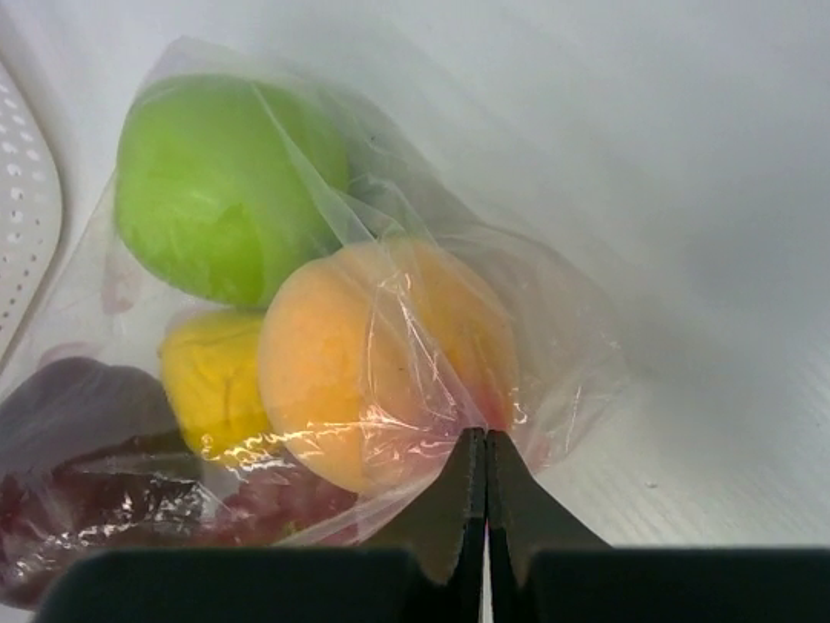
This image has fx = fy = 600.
Question: Getting the green apple at pixel 230,161 to the mango at pixel 387,342 means moving it which way on screen, right or left?
Answer: right

Question: Relative to the photo, should the green apple at pixel 230,161 be pushed down or up so it arrives at the mango at pixel 387,342?
Answer: down

Question: Compared with 5 in, is the green apple at pixel 230,161 narrower?
Answer: yes

